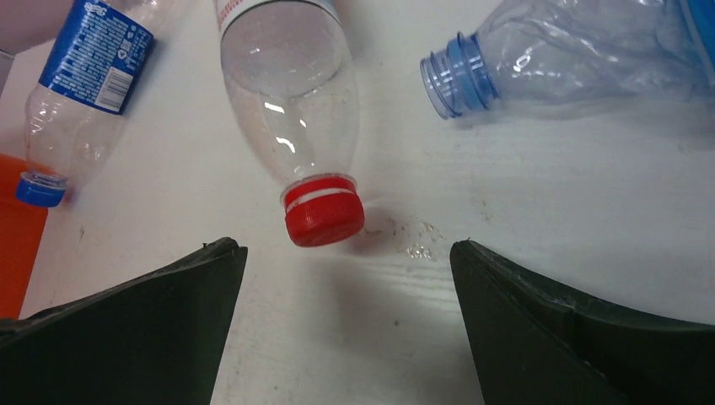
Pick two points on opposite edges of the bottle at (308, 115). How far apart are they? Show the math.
Actual size ≈ 5.6 cm
Endpoints: (240, 127), (358, 107)
Apparent size = √((358 − 240)² + (127 − 107)²) = 120 px
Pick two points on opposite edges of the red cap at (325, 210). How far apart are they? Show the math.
Actual size ≈ 3.1 cm
Endpoints: (285, 220), (361, 202)
Apparent size = √((361 − 285)² + (220 − 202)²) = 78 px
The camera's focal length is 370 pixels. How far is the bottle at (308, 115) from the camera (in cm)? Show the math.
Distance from the camera = focal length × actual size / apparent size = 370 × 5.6 / 120 = 17.3 cm
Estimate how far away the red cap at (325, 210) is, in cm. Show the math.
Distance from the camera = focal length × actual size / apparent size = 370 × 3.1 / 78 = 14.7 cm
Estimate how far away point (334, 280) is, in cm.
17.8
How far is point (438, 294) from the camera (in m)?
0.154
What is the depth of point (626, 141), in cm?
13.5
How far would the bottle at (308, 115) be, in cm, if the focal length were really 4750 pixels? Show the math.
Distance from the camera = focal length × actual size / apparent size = 4750 × 5.6 / 120 = 221.7 cm
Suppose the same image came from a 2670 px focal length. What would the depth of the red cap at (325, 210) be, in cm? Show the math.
Distance from the camera = focal length × actual size / apparent size = 2670 × 3.1 / 78 = 106.1 cm
